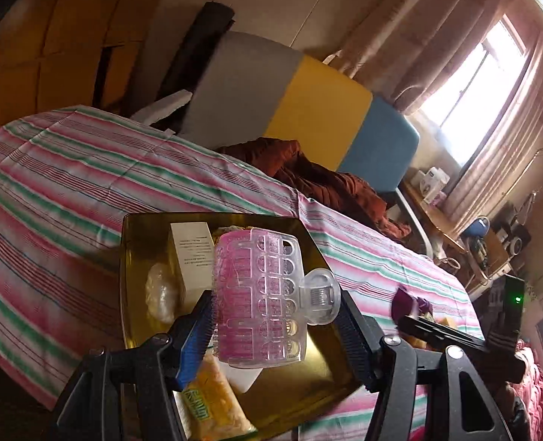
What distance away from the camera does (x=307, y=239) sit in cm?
36.3

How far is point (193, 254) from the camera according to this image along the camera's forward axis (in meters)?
0.248

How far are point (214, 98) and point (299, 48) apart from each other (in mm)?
544

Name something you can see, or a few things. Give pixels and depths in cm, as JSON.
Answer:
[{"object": "red-brown jacket", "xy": [328, 184], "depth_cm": 68.5}, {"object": "chair", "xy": [303, 102], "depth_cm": 90.7}, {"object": "gold tray", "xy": [325, 360], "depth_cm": 27.1}, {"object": "white box", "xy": [192, 259], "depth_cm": 24.4}, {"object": "yellow snack packet", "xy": [212, 405], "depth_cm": 15.3}]

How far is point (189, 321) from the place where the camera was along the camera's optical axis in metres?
0.085

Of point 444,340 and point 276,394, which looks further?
point 276,394

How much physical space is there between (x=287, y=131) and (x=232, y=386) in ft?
3.173

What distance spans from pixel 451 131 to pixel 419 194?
0.589 metres

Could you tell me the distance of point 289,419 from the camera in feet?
0.582

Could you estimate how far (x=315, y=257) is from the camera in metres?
0.347

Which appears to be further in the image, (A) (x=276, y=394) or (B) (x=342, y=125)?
(B) (x=342, y=125)

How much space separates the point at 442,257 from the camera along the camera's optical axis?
1153 millimetres

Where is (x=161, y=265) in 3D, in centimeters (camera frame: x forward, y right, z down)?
(23.4, -12.4, 4.9)

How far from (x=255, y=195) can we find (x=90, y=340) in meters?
0.389

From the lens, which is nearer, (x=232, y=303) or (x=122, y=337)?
(x=232, y=303)

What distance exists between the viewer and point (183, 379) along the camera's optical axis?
6.0 cm

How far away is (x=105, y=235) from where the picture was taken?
0.263m

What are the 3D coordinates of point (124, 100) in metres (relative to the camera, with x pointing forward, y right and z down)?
(1.014, -0.857, -0.716)
